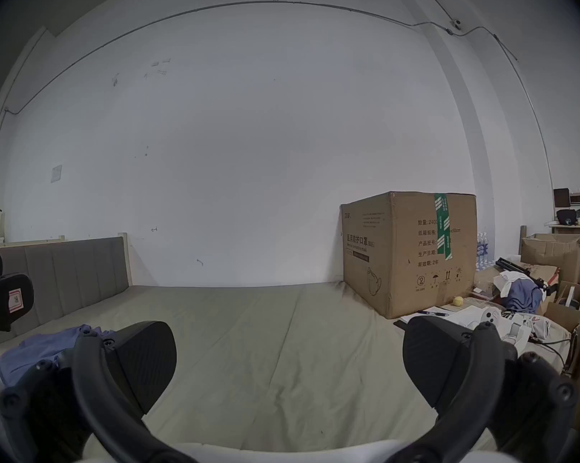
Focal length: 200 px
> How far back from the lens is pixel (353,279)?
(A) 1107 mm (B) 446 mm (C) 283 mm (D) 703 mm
A
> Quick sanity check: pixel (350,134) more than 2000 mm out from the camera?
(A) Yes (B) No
B
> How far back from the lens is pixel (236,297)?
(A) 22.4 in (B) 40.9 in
B
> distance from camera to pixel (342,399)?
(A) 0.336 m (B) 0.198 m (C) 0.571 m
A
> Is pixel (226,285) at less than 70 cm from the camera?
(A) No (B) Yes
A
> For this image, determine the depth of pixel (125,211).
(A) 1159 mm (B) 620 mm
A
